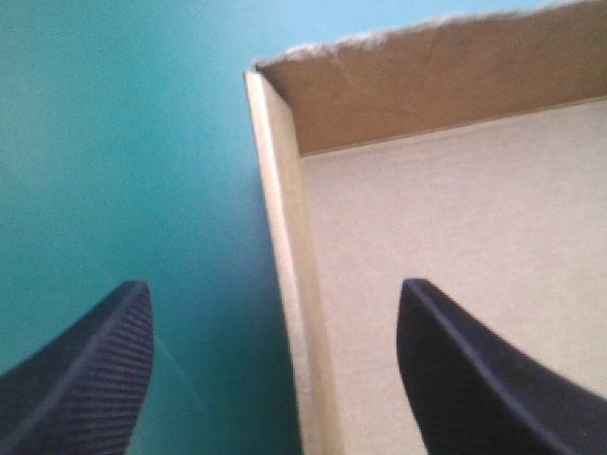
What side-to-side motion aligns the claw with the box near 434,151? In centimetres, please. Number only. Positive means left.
-7.4
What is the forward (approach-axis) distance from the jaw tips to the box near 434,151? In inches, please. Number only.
4.9
